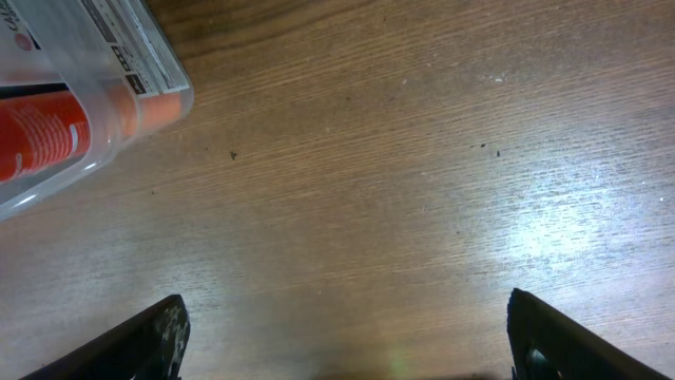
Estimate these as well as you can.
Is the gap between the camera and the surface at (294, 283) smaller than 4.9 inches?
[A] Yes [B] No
B
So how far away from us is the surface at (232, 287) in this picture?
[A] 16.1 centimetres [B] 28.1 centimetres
B
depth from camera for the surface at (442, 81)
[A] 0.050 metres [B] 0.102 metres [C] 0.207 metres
C
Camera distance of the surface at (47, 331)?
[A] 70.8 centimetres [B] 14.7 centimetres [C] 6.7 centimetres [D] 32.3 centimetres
D
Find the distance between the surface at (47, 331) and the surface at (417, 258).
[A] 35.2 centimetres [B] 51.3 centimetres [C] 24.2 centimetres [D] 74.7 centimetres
A
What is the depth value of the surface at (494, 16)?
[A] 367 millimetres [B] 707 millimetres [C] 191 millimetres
C
